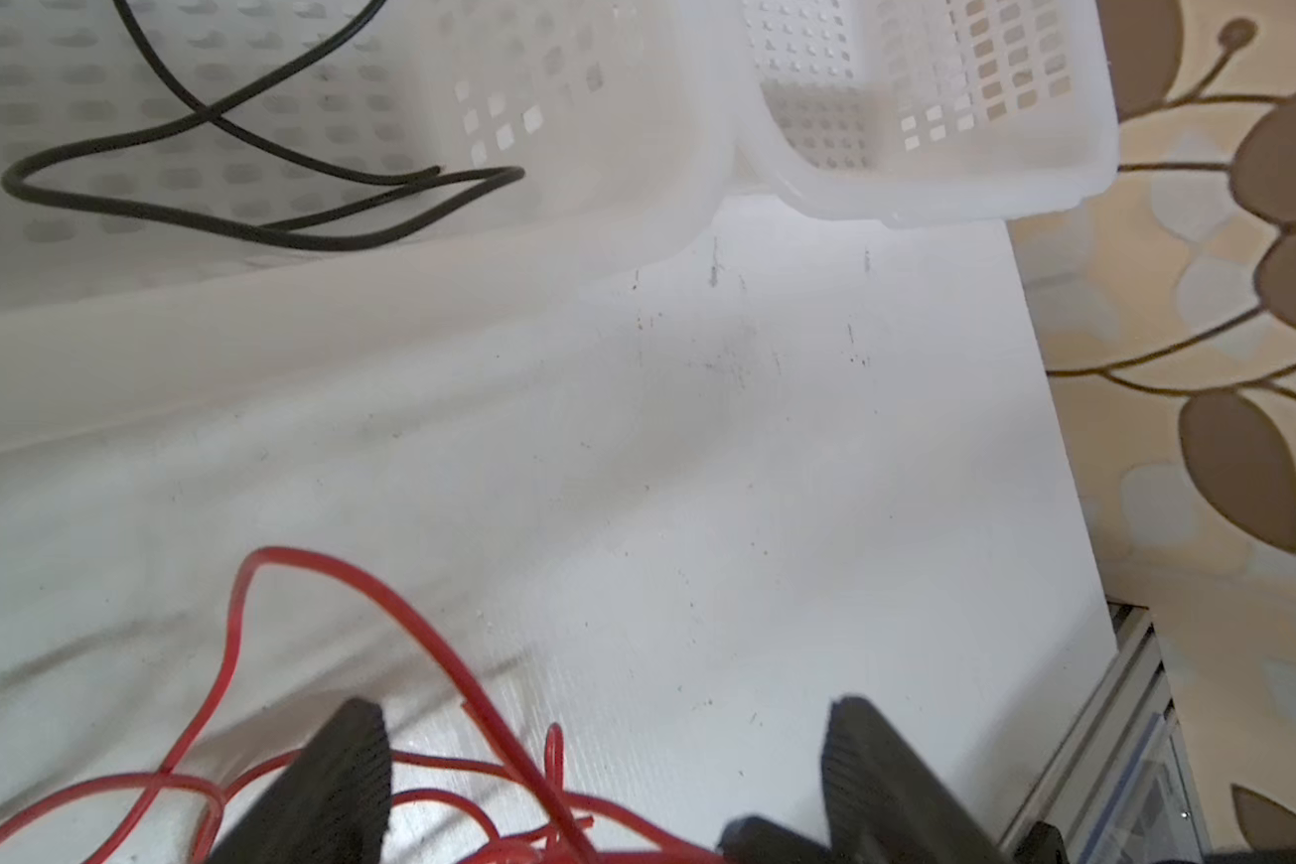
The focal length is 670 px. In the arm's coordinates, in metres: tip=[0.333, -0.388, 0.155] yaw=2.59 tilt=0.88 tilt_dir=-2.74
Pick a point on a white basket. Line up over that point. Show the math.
White basket: at (925, 100)
Where the gripper would land: (345, 621)
Gap right in the picture ≈ 0.275 m
Gap up in the picture ≈ 0.238 m
Picture right, in the arm's axes = (cos(yaw), sin(yaw)) = (cos(2.59), sin(2.59)) = (-0.852, 0.524)
Picture up, in the arm's axes = (-sin(yaw), cos(yaw)) = (-0.524, -0.852)
Move = gap right × picture right + gap up × picture up = 0.275 × (-0.852, 0.524) + 0.238 × (-0.524, -0.852) = (-0.359, -0.059) m
Target = tip + move = (0.333, -0.388) + (-0.359, -0.059) = (-0.026, -0.447) m
Length of the move = √((-0.359)² + (-0.059)²) = 0.364 m
Lined up before the move (within 0.02 m)? 0.364 ≥ 0.02, so no
